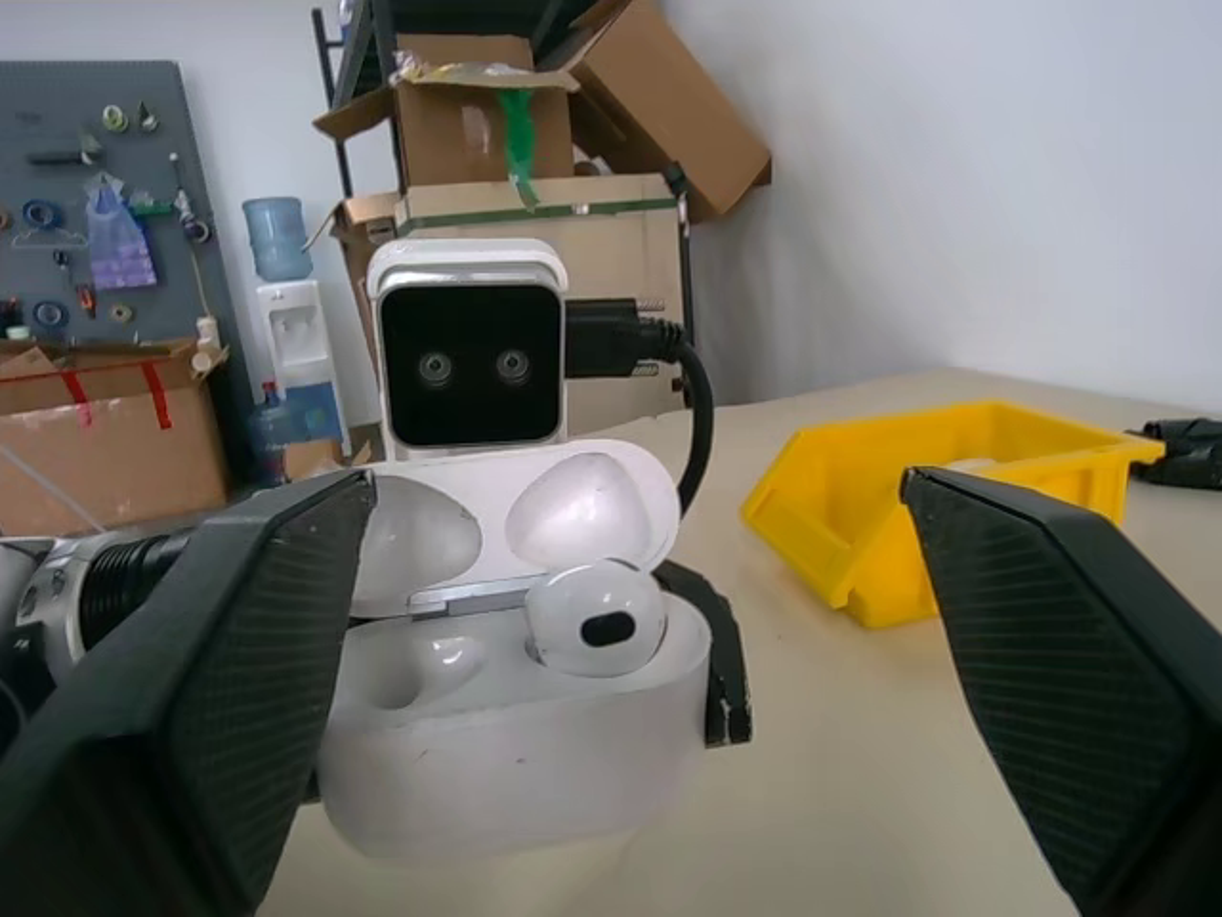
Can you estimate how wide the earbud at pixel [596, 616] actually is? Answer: 0.8 inches
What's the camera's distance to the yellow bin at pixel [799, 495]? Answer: 17.7 inches
